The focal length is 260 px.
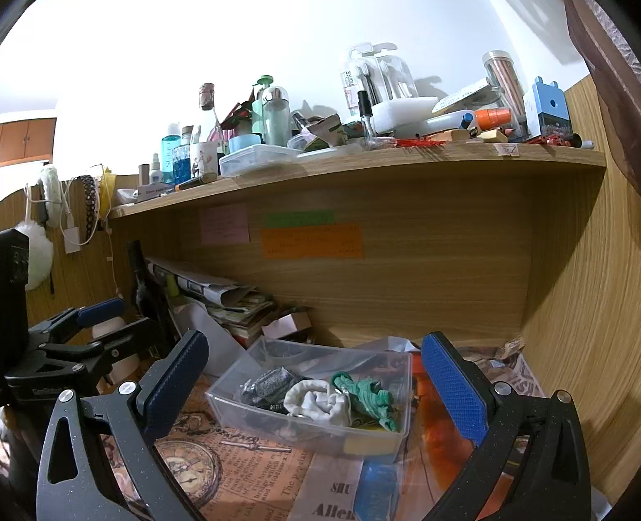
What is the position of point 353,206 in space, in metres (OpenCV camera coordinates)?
(0.058, -0.095, 0.435)

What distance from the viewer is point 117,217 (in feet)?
1.197

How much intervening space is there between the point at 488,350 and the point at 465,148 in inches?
15.56

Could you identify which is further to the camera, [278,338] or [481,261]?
[278,338]

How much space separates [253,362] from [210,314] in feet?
0.426

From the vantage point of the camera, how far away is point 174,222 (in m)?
0.576

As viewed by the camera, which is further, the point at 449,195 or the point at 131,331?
the point at 449,195

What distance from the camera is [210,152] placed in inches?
12.00

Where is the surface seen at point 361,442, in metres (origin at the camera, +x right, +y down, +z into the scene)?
(0.047, 0.201, 0.227)

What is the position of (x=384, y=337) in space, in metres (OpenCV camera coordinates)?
(0.123, 0.146, 0.459)

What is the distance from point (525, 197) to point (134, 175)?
2.569ft

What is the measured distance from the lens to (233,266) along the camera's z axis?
56.0cm

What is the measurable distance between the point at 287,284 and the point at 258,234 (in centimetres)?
12.0

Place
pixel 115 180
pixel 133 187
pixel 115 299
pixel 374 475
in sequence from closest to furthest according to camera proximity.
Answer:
pixel 115 299
pixel 374 475
pixel 115 180
pixel 133 187

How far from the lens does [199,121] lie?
313mm

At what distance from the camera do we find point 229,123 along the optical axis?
1.237 feet

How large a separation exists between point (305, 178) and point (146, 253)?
1.529 feet

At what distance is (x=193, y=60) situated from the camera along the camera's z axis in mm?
473

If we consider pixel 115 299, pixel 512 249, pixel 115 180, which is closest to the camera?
pixel 115 299

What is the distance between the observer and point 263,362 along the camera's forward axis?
1.372ft

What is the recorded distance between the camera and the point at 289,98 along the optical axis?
0.429 m

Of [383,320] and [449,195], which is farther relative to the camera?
[383,320]

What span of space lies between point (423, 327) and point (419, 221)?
195 millimetres
